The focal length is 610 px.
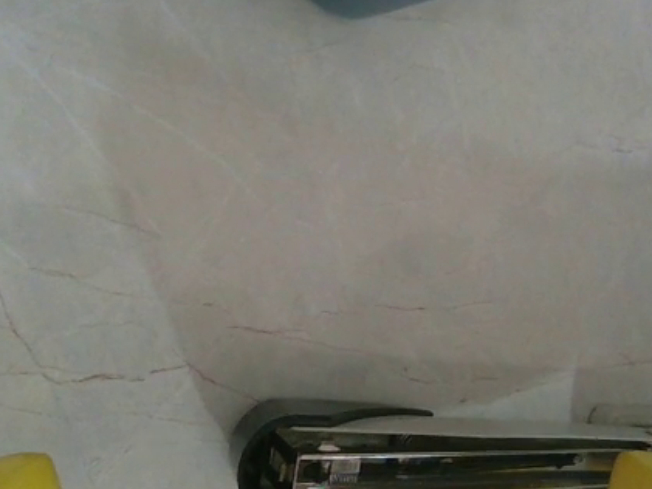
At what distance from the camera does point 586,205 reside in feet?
0.714

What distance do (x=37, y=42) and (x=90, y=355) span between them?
79mm

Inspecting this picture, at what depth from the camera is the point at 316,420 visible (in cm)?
15.6

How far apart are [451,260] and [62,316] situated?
11.6 cm

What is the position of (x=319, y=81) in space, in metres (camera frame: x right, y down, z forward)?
(-0.002, -0.048, 0.178)

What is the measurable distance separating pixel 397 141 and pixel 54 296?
0.350 feet

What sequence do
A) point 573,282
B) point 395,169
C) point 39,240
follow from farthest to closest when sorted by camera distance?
point 573,282
point 395,169
point 39,240

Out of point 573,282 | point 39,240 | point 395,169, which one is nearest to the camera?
point 39,240

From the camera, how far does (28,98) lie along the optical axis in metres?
0.149

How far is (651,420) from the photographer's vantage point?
9.06 inches

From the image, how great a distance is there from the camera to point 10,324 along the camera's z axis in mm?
149

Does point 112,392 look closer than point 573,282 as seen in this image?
Yes

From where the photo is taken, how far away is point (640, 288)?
0.752ft

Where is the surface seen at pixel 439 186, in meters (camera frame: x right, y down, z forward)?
(0.036, -0.018, 0.194)

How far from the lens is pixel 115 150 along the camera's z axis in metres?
0.157

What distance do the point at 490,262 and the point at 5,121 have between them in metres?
0.148

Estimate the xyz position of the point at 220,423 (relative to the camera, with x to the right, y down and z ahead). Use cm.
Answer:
(-2.9, 5.0, 16.9)

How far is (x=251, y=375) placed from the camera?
0.172 metres

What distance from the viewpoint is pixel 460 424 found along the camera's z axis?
0.181m

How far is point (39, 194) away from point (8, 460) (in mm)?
83

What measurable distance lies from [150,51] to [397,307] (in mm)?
102

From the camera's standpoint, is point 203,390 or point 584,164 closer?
point 203,390

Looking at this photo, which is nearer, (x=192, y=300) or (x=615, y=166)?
(x=192, y=300)
